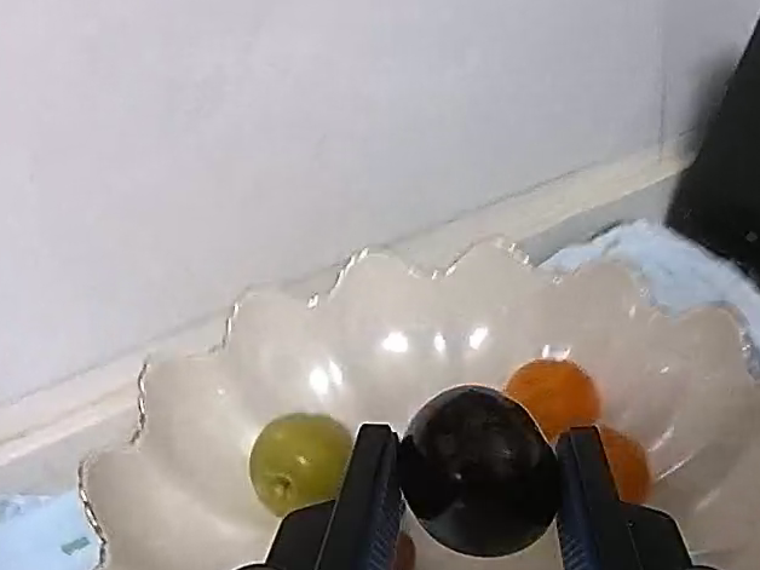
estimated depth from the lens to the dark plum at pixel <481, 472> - 11.1 cm
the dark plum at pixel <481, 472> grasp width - 2.5 cm
